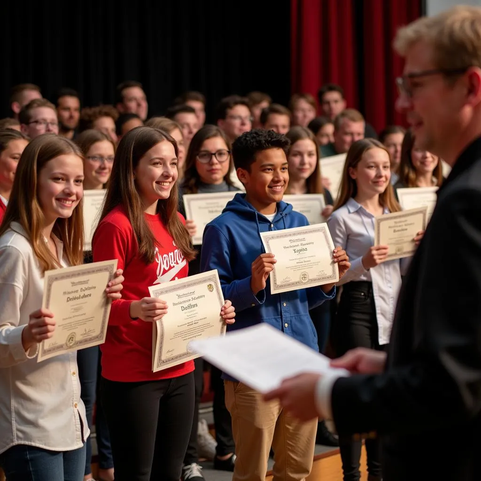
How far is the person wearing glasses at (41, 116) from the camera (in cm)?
456.2
